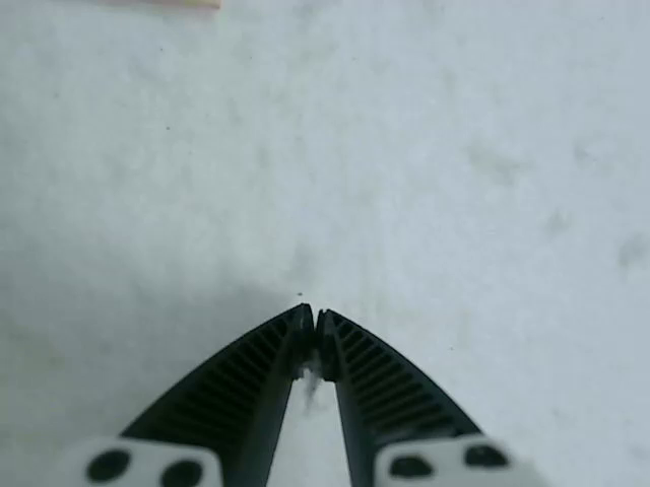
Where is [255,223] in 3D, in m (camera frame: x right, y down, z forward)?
(-0.027, -0.007, 0.153)

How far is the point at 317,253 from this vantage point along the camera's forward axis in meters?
0.158

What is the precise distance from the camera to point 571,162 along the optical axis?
182mm

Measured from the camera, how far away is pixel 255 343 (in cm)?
11.2

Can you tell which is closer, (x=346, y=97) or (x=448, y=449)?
(x=448, y=449)

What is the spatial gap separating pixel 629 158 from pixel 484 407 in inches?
4.71

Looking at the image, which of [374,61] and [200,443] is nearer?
[200,443]

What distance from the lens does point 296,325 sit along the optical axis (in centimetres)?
11.9

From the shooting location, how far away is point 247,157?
15.4cm

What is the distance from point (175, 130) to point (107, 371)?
78 millimetres

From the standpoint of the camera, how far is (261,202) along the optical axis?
6.07 inches

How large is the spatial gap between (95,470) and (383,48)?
0.508ft

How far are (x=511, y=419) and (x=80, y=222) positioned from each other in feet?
0.545

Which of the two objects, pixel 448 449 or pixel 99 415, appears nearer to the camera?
pixel 448 449

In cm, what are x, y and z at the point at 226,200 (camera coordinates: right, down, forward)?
(-3.6, -1.4, 15.1)

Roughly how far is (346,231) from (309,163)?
27 mm

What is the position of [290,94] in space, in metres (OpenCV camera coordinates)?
(-0.015, -0.052, 0.159)

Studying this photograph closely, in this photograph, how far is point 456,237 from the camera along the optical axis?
0.567ft

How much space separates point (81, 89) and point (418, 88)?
11.4 cm

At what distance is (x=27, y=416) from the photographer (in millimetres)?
133

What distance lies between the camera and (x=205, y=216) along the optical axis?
0.489 feet
